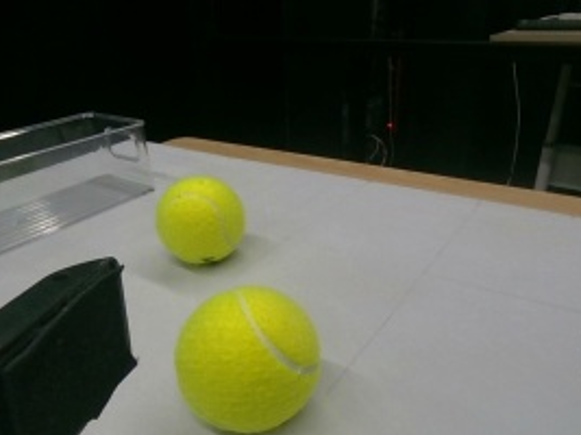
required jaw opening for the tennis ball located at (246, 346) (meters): 0.062
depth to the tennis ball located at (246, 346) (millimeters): 191
